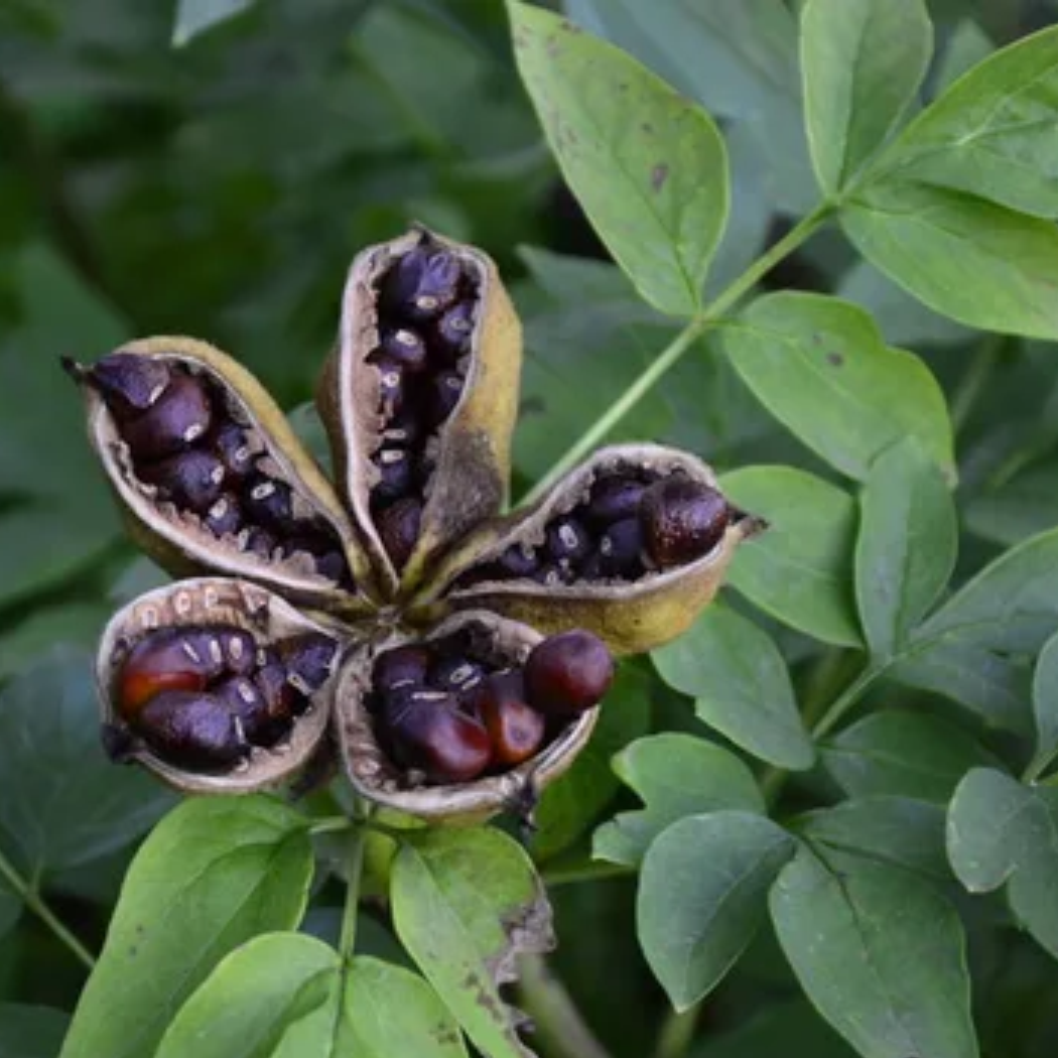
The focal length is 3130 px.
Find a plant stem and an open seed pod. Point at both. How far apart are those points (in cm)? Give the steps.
Plant stem: pixel (681, 346), depth ≈ 40.1 cm
Open seed pod: pixel (421, 397), depth ≈ 39.7 cm
Difference in the image plane ≈ 3.4 cm
Depth difference = 40.1 − 39.7 = 0.4 cm
Straight-line distance = √(difference in the image plane² + depth difference²) = √(3.4² + 0.4²) = 3.4 cm
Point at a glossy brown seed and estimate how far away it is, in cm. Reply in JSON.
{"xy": [191, 730], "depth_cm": 35.3}
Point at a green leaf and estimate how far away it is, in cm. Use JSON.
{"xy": [173, 944], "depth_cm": 35.2}
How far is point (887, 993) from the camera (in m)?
0.350
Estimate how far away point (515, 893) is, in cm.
35.5
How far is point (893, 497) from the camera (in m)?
0.395
